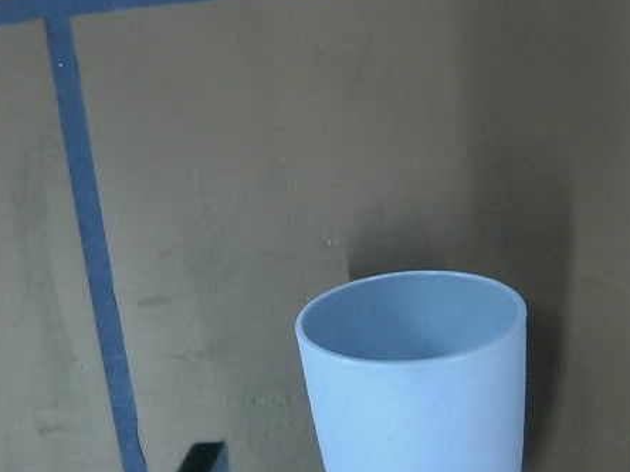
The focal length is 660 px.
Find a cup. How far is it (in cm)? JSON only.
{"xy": [399, 380], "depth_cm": 19.3}
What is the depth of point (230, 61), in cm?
25.1
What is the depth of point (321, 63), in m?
0.251
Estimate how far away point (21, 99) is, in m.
0.252
